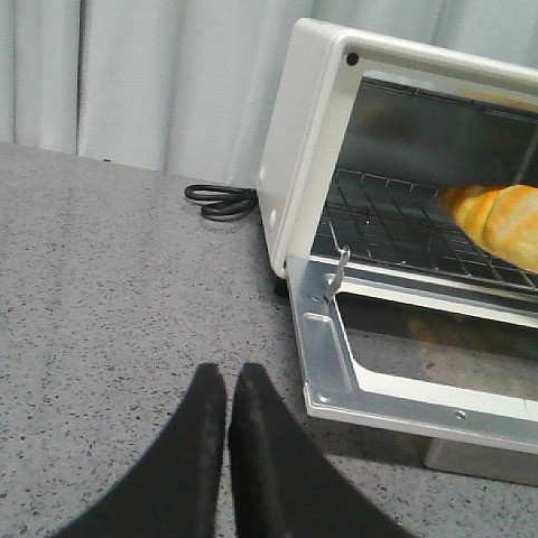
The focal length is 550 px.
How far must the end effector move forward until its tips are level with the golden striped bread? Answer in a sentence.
The golden striped bread is 10.7 inches ahead.

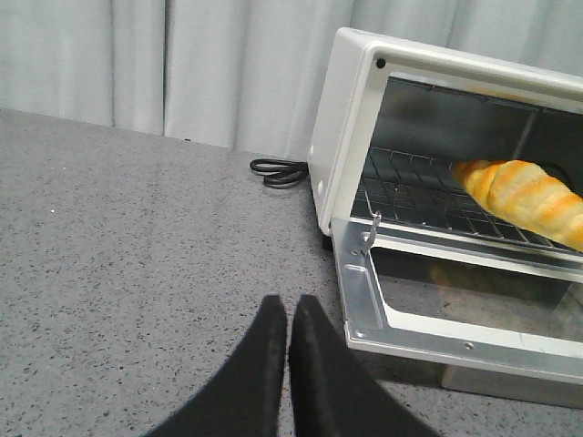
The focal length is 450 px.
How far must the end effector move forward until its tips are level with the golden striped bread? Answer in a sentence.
The golden striped bread is 10.9 inches ahead.

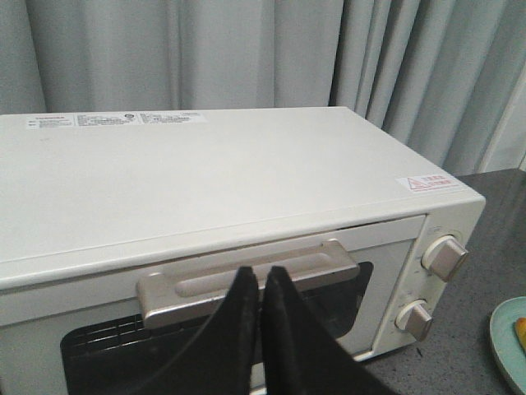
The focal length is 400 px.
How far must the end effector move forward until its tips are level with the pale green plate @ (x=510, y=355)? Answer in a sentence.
The pale green plate is 9.6 inches ahead.

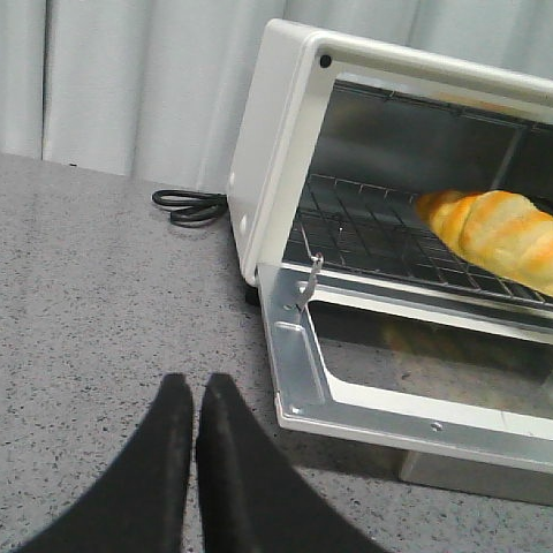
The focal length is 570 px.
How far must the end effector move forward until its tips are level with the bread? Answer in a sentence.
The bread is 10.7 inches ahead.

